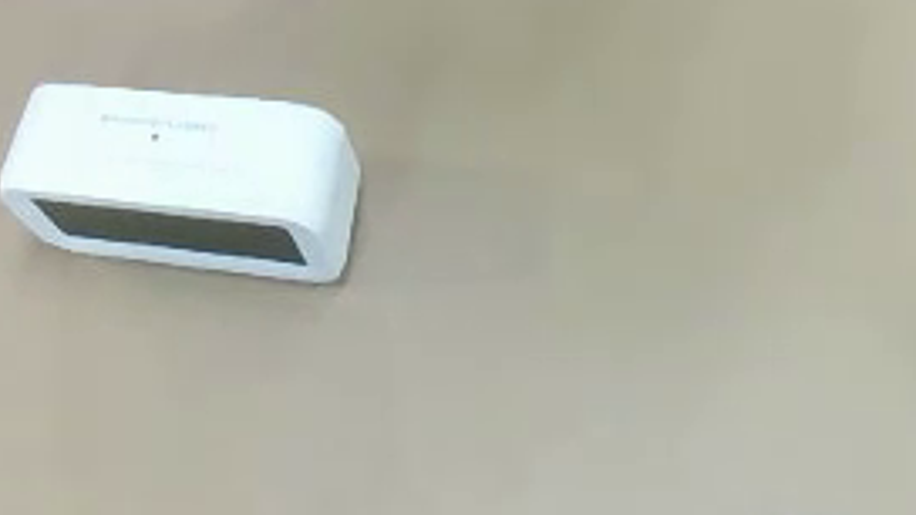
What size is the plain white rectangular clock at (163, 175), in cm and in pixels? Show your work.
Actual span: about 13.8 cm
Edges: (6, 156), (354, 199)
Apparent span = sqrt((354 - 6)^2 + (199 - 156)^2) = 351 px
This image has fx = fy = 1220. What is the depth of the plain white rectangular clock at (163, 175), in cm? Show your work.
Depth = focal length * actual span / apparent span = 1220 * 13.8 / 351 = 48.0 cm
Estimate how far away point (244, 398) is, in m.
0.490
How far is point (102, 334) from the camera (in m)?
0.510
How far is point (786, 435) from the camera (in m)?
0.449
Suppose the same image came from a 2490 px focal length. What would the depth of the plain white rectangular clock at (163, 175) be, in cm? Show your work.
Depth = focal length * actual span / apparent span = 2490 * 13.8 / 351 = 97.9 cm
